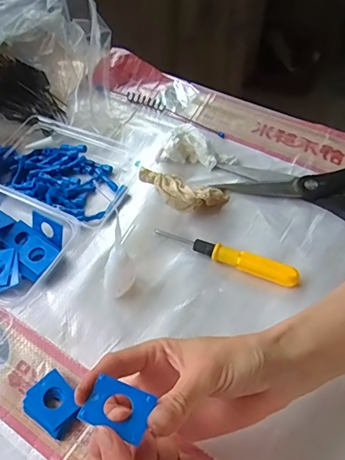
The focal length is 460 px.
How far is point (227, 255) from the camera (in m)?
0.437
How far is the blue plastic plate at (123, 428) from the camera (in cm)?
28.2
